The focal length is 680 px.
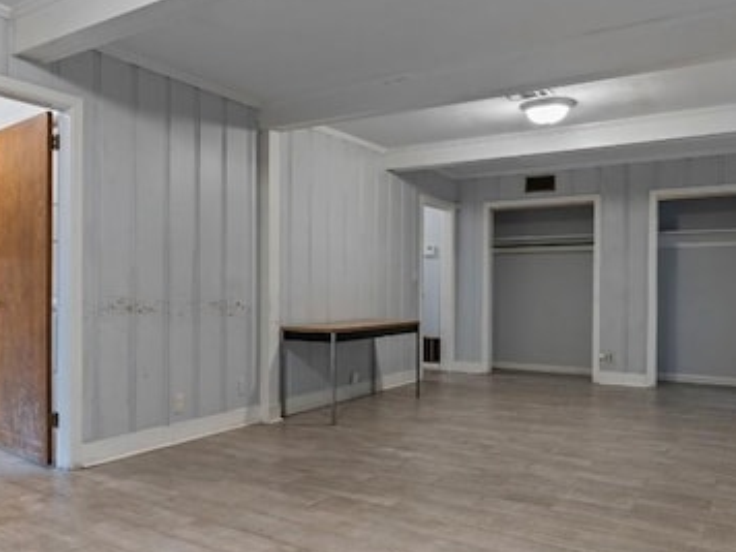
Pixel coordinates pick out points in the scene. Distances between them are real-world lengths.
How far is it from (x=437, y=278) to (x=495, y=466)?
5.13m

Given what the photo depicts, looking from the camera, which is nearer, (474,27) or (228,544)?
(228,544)

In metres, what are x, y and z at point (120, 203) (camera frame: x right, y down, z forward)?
(-1.50, -0.44, 3.97)

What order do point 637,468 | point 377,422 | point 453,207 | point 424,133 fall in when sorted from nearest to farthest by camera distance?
point 637,468 → point 377,422 → point 424,133 → point 453,207

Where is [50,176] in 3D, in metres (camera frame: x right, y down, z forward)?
(-1.84, -0.57, 3.74)

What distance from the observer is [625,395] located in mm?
6777

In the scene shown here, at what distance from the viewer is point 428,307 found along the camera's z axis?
29.7 feet

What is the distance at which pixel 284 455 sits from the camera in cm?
414

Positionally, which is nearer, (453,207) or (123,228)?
(123,228)

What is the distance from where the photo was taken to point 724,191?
711cm

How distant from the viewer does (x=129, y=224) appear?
4.02 metres

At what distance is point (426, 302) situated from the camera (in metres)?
9.08

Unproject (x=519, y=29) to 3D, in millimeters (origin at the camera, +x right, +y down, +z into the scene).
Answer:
(815, -1344, 3757)

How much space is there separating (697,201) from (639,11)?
497cm

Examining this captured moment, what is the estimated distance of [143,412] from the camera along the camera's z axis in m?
4.13

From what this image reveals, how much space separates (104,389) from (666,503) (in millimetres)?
3044

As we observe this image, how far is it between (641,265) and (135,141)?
18.2 ft

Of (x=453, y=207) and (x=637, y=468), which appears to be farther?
(x=453, y=207)

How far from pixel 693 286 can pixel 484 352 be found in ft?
7.80

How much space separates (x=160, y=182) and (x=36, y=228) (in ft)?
2.67

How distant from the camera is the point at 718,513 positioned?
3.31 metres

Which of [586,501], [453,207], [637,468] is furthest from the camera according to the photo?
[453,207]

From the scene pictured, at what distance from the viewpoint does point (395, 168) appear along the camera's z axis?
23.1 feet
